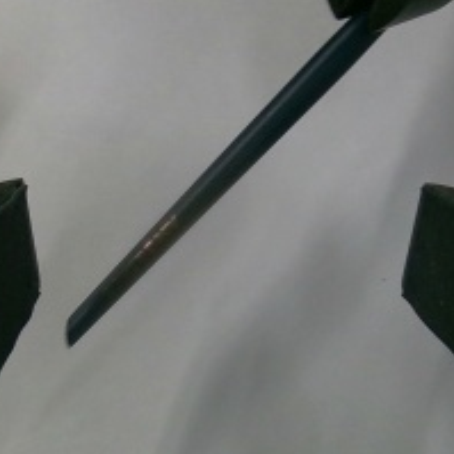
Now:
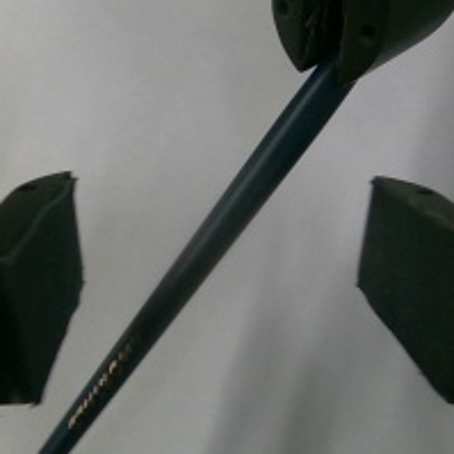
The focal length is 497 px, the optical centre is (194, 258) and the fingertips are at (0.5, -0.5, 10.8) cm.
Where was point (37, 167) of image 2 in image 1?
[55, 113]
